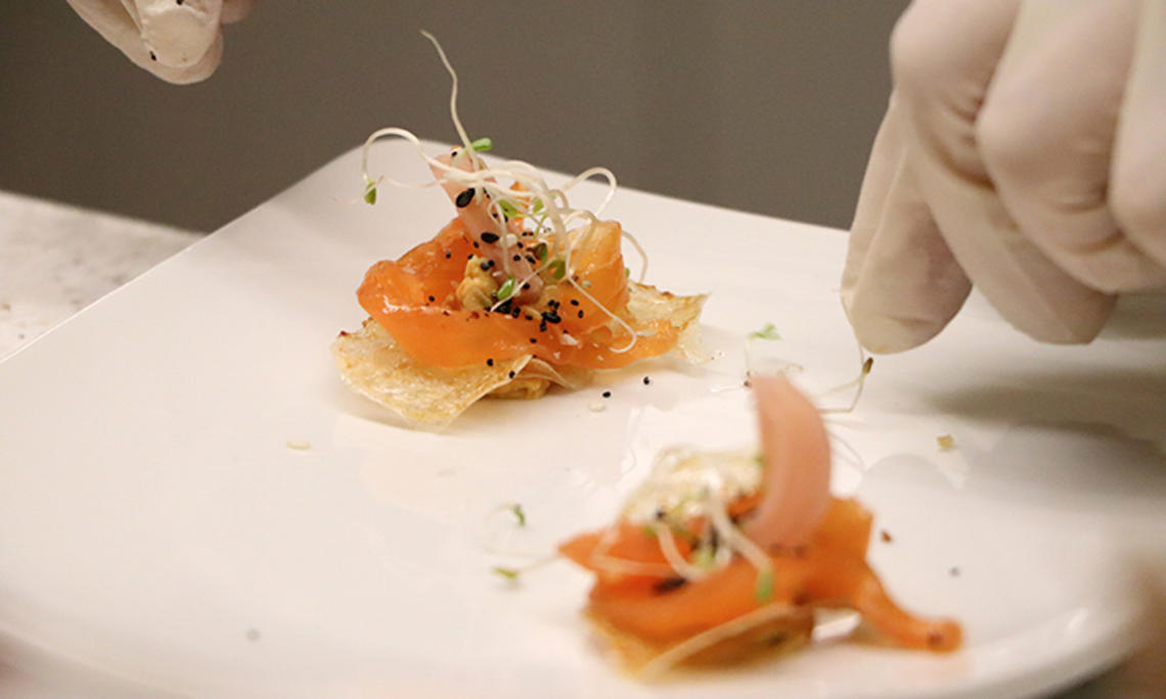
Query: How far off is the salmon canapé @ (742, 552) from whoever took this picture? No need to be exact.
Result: I'd say 0.24 m.
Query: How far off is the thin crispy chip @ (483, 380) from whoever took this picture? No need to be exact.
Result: I'd say 0.31 m.
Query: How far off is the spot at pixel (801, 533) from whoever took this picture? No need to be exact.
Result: I'd say 0.24 m.
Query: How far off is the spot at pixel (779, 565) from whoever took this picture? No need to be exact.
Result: I'd say 0.23 m.
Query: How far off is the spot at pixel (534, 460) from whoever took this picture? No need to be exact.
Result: I'd say 0.29 m.
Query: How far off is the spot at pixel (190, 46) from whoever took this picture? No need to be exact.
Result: I'd say 0.35 m.
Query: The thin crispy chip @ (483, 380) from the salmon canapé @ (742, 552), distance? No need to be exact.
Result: Around 0.09 m.
